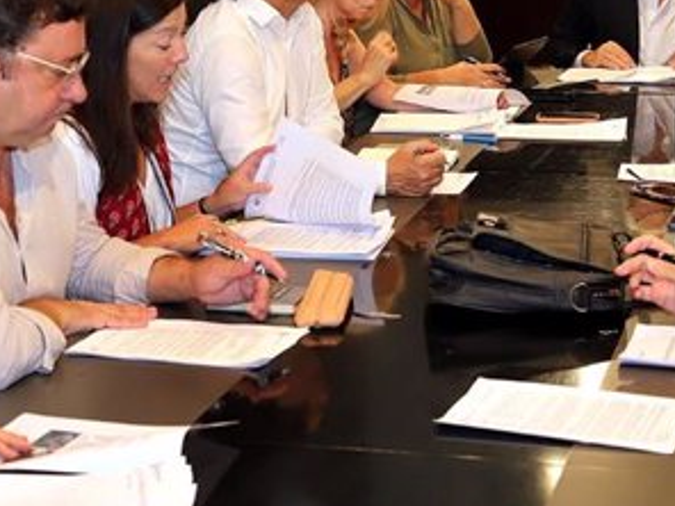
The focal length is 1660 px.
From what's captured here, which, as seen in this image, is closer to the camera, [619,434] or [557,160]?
[619,434]

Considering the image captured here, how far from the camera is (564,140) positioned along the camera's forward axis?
4.26 m

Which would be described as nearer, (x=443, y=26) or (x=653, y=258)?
(x=653, y=258)

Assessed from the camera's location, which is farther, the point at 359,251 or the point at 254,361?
the point at 359,251

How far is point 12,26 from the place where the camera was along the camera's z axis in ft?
7.98

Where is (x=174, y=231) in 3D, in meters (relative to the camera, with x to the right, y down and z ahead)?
(-0.31, -0.04, 3.14)

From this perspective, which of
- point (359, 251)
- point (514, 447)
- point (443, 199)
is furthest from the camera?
point (443, 199)

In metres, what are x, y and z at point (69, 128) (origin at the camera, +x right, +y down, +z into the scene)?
(-0.49, -0.23, 3.05)

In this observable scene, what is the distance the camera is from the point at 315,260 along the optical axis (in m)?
3.00

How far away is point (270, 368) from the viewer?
2369 millimetres

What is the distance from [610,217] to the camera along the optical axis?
3313mm

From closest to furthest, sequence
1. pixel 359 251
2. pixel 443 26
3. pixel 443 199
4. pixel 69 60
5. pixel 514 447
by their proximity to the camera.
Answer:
1. pixel 514 447
2. pixel 69 60
3. pixel 359 251
4. pixel 443 199
5. pixel 443 26

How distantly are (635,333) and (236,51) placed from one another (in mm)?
1510

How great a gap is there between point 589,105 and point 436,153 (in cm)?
138

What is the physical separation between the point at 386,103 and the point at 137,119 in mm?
1552

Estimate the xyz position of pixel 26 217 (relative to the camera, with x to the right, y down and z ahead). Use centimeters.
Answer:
(-51, -6, 271)

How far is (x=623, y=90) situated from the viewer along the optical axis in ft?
16.8

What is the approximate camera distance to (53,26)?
8.09 feet

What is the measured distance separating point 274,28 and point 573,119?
102 cm

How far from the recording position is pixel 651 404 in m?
2.20

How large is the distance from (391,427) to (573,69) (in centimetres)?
371

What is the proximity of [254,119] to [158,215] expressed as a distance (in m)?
0.38

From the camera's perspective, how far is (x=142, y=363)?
2405 mm
